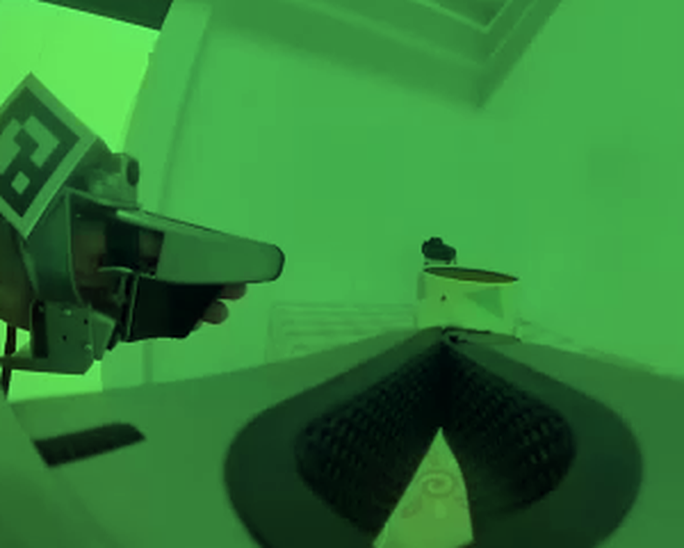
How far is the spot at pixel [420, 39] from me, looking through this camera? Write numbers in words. ninety-seven centimetres
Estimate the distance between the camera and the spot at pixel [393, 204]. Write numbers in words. one hundred six centimetres
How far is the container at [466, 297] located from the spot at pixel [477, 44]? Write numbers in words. one hundred eight centimetres
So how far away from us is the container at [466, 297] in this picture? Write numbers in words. fifty-one centimetres
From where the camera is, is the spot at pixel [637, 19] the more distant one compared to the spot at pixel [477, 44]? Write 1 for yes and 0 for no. 0
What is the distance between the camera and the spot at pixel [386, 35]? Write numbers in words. ninety-four centimetres
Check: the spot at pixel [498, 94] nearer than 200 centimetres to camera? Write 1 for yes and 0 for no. 1
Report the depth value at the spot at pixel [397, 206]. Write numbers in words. one hundred seven centimetres
